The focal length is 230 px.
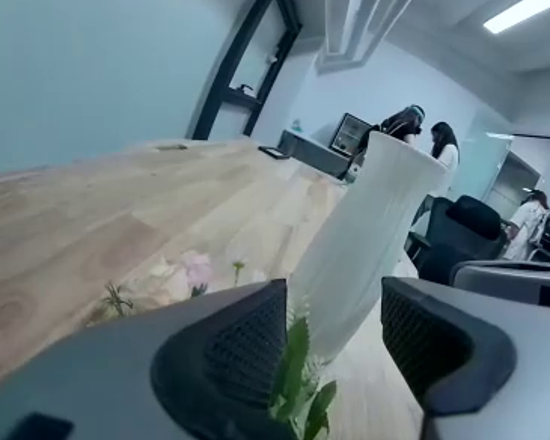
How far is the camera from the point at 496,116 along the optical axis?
229.5 centimetres

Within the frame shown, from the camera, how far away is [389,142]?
0.158 metres

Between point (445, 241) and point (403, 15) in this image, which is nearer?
point (445, 241)

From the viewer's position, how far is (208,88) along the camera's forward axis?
122.8 cm

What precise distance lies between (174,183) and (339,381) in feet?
1.432

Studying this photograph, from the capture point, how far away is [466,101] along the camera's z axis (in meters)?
2.345

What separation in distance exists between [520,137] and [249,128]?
170.50 inches

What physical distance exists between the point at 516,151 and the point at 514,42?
1850 millimetres

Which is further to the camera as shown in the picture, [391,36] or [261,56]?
[391,36]

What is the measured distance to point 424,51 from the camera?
2.233m

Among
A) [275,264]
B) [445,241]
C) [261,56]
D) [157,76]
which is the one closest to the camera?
[275,264]

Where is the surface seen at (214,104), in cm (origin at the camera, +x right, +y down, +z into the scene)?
(-38.7, -66.5, 126.7)

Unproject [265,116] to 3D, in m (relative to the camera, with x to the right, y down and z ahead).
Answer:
(-0.124, -1.015, 2.141)

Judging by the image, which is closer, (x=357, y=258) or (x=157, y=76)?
(x=357, y=258)

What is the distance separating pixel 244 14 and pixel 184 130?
2.547ft

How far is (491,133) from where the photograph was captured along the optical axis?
7.913 feet

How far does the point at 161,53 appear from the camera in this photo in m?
0.786

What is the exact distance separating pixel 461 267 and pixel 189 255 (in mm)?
305

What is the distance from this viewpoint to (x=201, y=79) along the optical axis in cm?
114.0

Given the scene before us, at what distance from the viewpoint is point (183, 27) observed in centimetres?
77.5

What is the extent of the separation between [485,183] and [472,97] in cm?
150.6

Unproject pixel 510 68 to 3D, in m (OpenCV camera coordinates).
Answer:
(3.751, -2.362, 1.871)

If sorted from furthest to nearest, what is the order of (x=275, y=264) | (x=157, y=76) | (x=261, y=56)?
(x=261, y=56)
(x=157, y=76)
(x=275, y=264)
